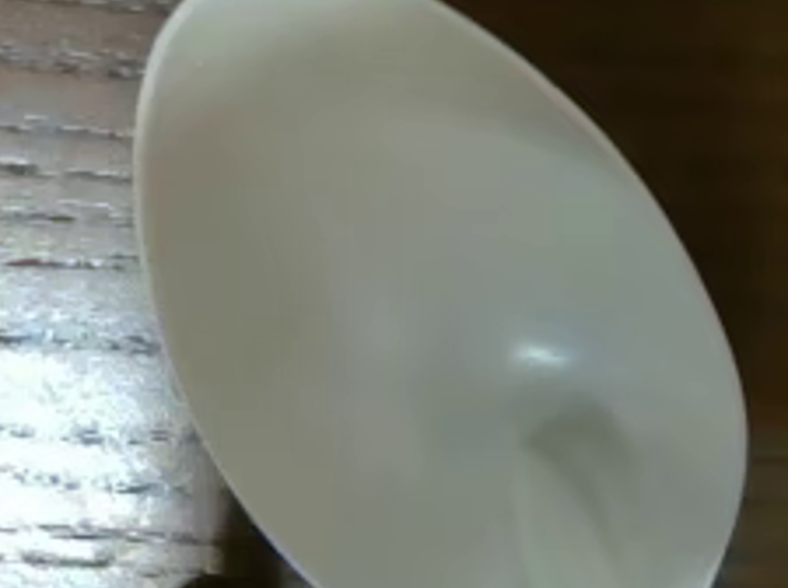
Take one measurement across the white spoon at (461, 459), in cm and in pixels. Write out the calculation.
True size: about 4.0 cm
Endpoints: (302, 573), (701, 289)
Apparent size = sqrt((701 - 302)^2 + (573 - 289)^2) = 490 px
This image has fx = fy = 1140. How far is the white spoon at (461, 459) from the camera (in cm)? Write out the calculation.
Distance from the camera = focal length * true size / apparent size = 1140 * 4.0 / 490 = 9.3 cm
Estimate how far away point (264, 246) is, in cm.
8.3
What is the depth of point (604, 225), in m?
0.086
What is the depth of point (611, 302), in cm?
8.8
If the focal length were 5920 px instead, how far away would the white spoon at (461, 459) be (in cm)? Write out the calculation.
Distance from the camera = focal length * true size / apparent size = 5920 * 4.0 / 490 = 48.3 cm
